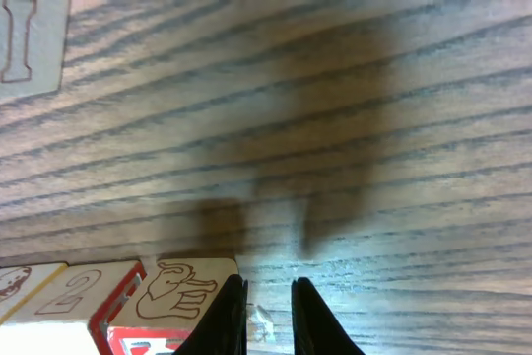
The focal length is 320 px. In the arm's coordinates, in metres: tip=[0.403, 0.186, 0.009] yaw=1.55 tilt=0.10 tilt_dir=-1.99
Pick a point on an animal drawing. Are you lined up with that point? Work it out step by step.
Animal drawing: at (179, 286)
Where the gripper would land: (282, 263)
Gap right in the image ≈ -0.030 m
Gap up in the image ≈ 0.001 m
Image right, in the arm's axes = (cos(yaw), sin(yaw)) = (cos(1.55), sin(1.55)) = (0.021, 1.000)
Image up, in the arm's axes = (-sin(yaw), cos(yaw)) = (-1.000, 0.021)
Move = gap right × image right + gap up × image up = -0.030 × (0.021, 1.000) + 0.001 × (-1.000, 0.021) = (-0.002, -0.030) m
New position = tip + move = (0.403, 0.186) + (-0.002, -0.030) = (0.401, 0.156) m
Distance to move = √((-0.002)² + (-0.030)²) = 0.030 m
Lined up (within 0.02 m)? 0.030 ≥ 0.02, so no
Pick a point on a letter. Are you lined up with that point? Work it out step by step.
Letter: at (16, 44)
Where the gripper would land: (282, 263)
Gap right in the image ≈ -0.061 m
Gap up in the image ≈ 0.068 m
Image right, in the arm's axes = (cos(yaw), sin(yaw)) = (cos(1.55), sin(1.55)) = (0.021, 1.000)
Image up, in the arm's axes = (-sin(yaw), cos(yaw)) = (-1.000, 0.021)
Move = gap right × image right + gap up × image up = -0.061 × (0.021, 1.000) + 0.068 × (-1.000, 0.021) = (-0.069, -0.060) m
New position = tip + move = (0.403, 0.186) + (-0.069, -0.060) = (0.334, 0.126) m
Distance to move = √((-0.069)² + (-0.060)²) = 0.091 m
Lined up (within 0.02 m)? 0.091 ≥ 0.02, so no
